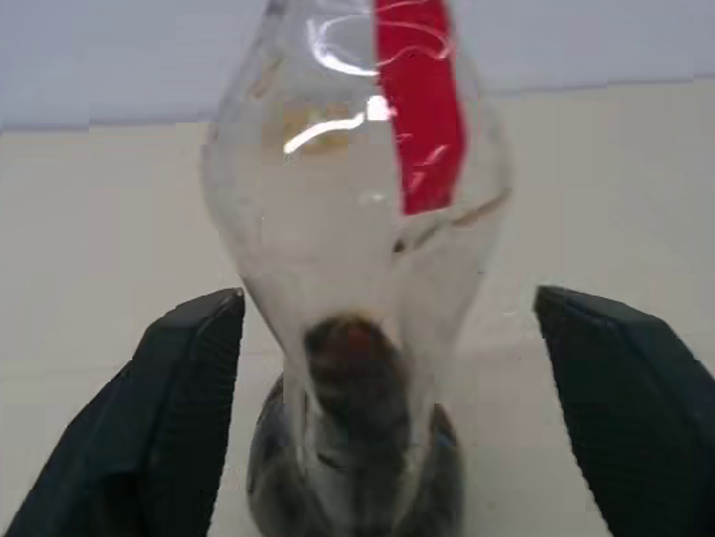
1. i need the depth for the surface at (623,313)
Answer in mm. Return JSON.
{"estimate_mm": 82}
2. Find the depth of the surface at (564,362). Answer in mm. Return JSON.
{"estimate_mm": 89}
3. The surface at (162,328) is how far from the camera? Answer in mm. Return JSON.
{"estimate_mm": 78}
